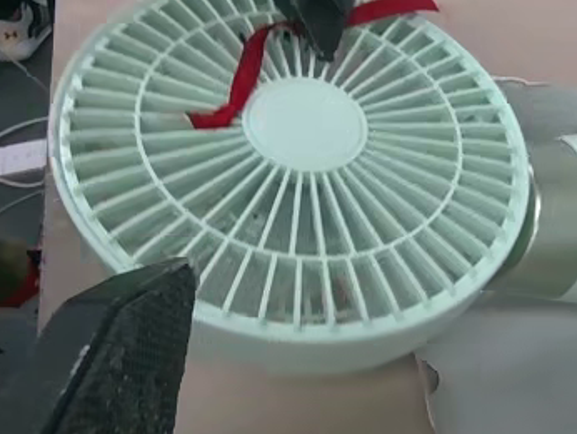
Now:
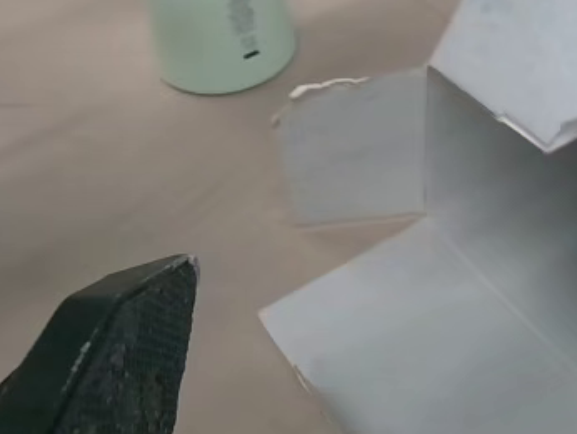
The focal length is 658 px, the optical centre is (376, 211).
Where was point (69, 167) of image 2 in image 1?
hidden
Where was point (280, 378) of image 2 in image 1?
hidden
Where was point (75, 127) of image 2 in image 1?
hidden
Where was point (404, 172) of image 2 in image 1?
out of view
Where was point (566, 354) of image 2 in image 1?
out of view
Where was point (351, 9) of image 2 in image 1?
out of view
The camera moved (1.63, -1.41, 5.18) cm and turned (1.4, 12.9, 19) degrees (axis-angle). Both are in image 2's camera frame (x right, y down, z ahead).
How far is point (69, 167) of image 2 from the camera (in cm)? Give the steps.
In image 1: hidden, so can't triangulate
Depth by eye ≈ 31.3 cm
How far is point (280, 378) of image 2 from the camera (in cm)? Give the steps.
In image 1: hidden, so can't triangulate
Depth by eye ≈ 23.7 cm
